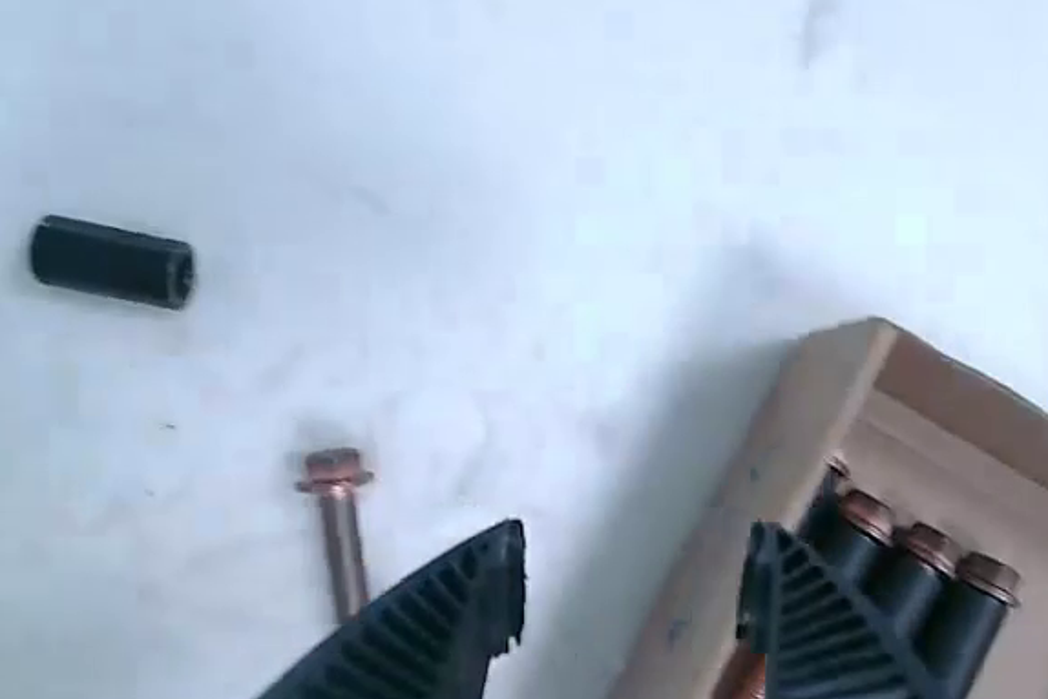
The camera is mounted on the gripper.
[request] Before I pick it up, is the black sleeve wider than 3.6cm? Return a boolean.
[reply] false
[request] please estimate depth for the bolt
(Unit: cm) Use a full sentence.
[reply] The depth of the bolt is 21.3cm.
